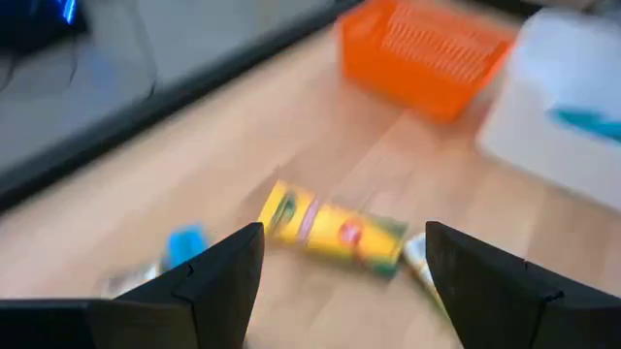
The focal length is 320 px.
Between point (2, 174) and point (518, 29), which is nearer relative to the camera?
point (2, 174)

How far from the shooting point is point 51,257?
0.20 m

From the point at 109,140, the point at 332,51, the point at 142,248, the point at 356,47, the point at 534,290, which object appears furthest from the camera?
the point at 332,51

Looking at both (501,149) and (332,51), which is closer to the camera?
(501,149)

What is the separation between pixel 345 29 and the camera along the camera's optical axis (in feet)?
1.03

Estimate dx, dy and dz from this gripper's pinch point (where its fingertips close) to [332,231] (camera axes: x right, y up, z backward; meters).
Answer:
(0.002, -0.015, -0.092)

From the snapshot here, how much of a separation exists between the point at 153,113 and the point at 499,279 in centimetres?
28.0

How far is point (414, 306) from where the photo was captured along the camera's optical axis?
0.637 feet

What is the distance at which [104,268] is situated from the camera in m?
0.20

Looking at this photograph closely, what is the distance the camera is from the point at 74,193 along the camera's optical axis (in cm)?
22.8

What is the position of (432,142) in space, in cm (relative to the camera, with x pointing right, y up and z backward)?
(11.1, 3.3, -29.1)

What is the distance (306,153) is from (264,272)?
0.11 m

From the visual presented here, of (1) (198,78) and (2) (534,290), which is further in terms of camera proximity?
(1) (198,78)

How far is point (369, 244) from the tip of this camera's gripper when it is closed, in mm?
96

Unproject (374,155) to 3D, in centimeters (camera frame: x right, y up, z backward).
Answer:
(5.3, 1.9, -27.5)

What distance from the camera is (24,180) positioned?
0.713 feet

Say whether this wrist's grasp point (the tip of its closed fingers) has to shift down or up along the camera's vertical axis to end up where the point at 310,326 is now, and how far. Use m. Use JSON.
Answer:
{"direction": "down", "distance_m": 0.068}

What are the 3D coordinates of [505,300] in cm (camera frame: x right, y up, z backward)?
(4.2, -2.7, -6.8)

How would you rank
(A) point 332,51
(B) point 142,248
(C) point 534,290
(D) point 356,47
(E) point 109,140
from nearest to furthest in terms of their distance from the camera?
1. (C) point 534,290
2. (B) point 142,248
3. (E) point 109,140
4. (D) point 356,47
5. (A) point 332,51

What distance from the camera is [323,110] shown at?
0.31m

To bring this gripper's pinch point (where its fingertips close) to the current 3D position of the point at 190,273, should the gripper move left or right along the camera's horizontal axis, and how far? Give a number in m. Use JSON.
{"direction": "left", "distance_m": 0.037}

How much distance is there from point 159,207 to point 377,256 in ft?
0.52

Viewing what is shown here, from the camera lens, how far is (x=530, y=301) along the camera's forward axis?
0.06m

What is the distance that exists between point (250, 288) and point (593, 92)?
1.253 ft

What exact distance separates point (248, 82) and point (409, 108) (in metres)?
0.17

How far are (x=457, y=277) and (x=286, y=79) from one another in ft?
0.96

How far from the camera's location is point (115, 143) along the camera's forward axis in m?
0.26
